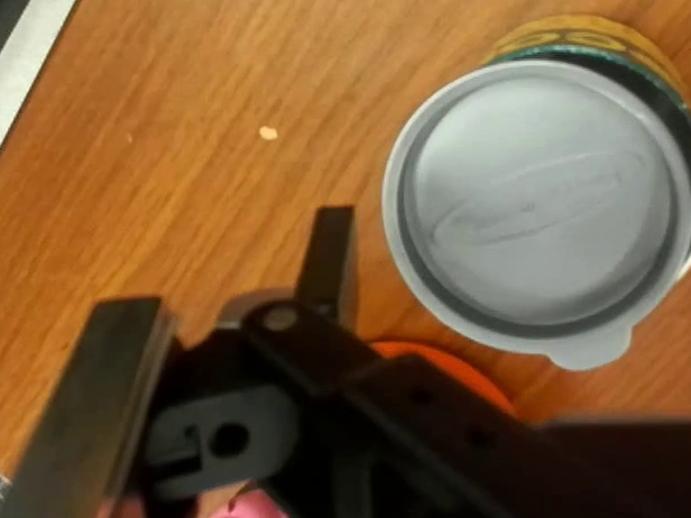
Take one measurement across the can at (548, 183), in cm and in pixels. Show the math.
Actual size ≈ 6.5 cm
Opposite edges: (434, 95), (676, 282)
Size in the image = √((676 − 434)² + (282 − 95)²) = 306 px
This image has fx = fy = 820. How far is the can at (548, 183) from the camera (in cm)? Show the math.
Depth = focal length × actual size ÷ size in the image = 820 × 6.5 ÷ 306 = 17.4 cm
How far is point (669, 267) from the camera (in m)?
0.175
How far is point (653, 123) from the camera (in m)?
0.169
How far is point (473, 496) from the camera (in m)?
0.076
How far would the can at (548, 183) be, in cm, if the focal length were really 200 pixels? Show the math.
Depth = focal length × actual size ÷ size in the image = 200 × 6.5 ÷ 306 = 4.2 cm
